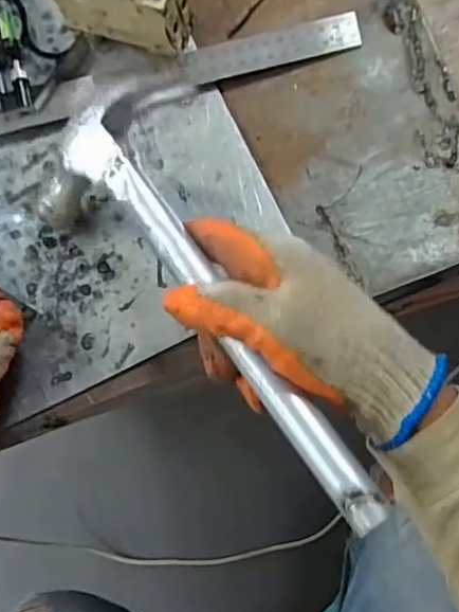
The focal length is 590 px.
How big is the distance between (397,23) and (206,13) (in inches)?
5.39

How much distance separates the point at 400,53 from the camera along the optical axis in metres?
0.441

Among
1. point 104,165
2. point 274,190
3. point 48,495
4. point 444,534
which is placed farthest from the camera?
point 48,495

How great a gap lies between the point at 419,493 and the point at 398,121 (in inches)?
10.13

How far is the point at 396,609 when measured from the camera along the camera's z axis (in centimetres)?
49.7

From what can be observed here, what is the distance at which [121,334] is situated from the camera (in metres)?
0.417

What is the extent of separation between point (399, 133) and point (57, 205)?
0.773 ft

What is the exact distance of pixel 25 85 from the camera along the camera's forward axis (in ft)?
1.550

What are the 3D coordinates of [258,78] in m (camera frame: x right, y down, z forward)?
(0.023, -0.157, 0.458)

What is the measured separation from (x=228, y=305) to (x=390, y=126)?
0.208 meters

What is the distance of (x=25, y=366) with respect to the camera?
421 millimetres

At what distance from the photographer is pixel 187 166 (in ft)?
1.470

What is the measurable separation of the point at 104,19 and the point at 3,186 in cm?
13.3

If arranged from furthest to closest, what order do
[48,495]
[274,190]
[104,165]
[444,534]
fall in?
[48,495] > [274,190] > [104,165] > [444,534]

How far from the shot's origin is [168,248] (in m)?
0.361

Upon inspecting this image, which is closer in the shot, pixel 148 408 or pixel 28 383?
pixel 28 383

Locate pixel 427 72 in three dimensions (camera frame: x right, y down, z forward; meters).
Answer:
(0.138, -0.157, 0.433)

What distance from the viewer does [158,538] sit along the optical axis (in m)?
1.053

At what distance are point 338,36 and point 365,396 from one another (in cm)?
27.1

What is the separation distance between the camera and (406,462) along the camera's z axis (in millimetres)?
317

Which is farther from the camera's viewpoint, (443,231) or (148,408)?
(148,408)

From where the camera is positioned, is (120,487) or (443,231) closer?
(443,231)

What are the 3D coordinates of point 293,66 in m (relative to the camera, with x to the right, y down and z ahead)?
(0.047, -0.165, 0.455)
